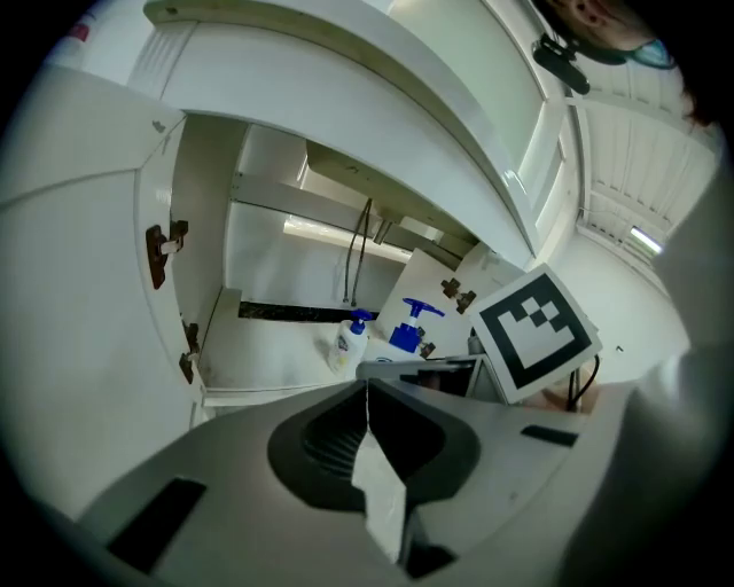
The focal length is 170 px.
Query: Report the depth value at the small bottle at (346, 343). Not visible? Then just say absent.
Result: 38.8 centimetres
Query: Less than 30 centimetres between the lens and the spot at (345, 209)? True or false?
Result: False
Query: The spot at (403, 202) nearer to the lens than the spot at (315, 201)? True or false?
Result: True
